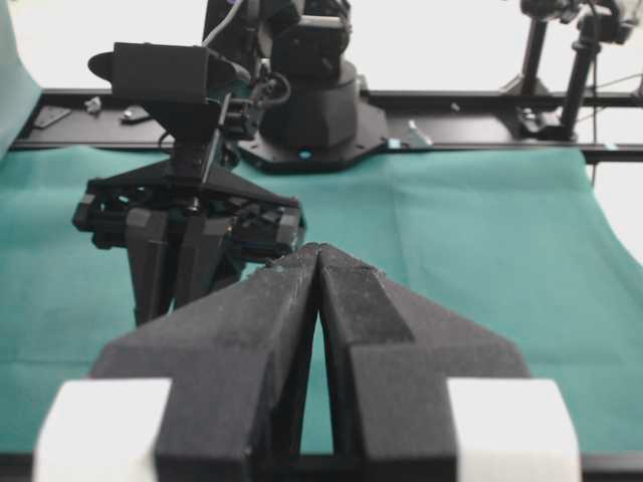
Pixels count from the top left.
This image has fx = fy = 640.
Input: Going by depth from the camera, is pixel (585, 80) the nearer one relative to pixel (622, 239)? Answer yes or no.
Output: No
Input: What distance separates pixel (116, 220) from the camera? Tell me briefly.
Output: Maybe 0.363 meters.
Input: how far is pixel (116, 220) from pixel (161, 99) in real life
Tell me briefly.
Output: Best guess: 0.079 meters.
